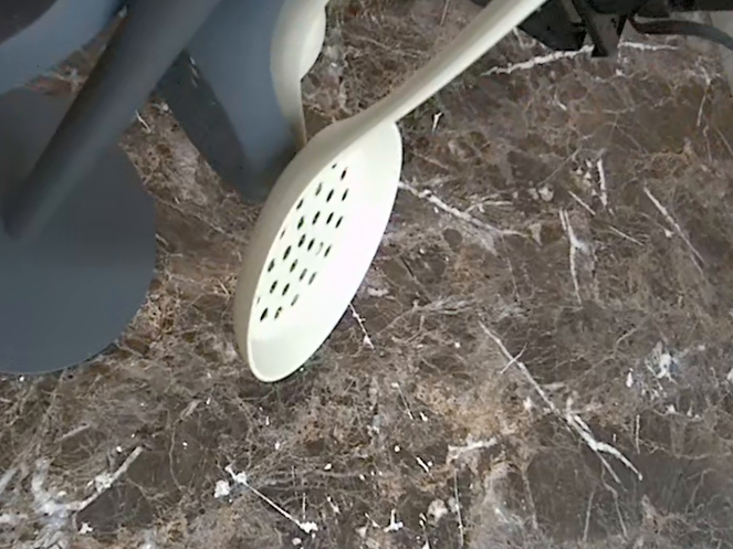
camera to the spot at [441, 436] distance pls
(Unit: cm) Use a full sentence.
In this image, the depth of the spot at [441, 436] is roughly 47.9cm.
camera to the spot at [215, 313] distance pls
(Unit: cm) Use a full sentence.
In this image, the depth of the spot at [215, 313] is roughly 40.4cm.
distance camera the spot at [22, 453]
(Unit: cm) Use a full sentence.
The camera sees the spot at [22, 453] at a depth of 32.5cm.
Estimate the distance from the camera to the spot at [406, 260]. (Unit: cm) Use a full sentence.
Judging by eye, the spot at [406, 260] is 49.8cm from the camera.
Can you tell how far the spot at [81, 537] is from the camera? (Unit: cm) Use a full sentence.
In camera coordinates, the spot at [81, 537] has a depth of 33.2cm.
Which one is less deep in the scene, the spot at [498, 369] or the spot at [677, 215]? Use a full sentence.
When the spot at [498, 369] and the spot at [677, 215] are compared by distance to the camera, the closer is the spot at [498, 369].
